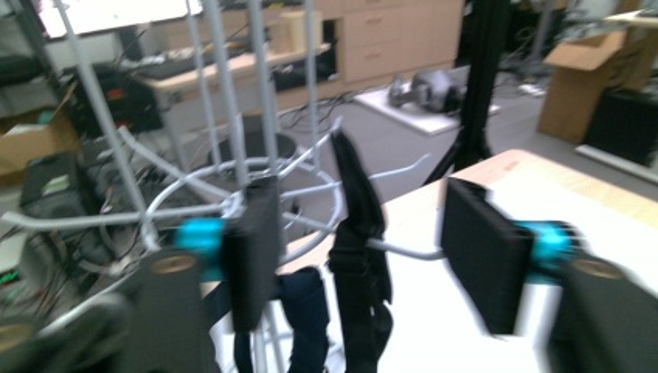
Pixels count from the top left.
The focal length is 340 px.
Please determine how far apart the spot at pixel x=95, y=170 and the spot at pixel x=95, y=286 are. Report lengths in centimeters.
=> 46.7 cm
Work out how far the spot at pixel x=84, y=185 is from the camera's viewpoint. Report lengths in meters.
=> 1.299 m
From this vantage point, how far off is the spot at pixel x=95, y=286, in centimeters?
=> 131.8 cm
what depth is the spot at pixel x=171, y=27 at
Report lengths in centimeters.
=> 204.8 cm
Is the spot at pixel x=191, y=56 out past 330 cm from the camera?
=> no
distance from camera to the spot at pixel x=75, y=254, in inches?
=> 50.2 in
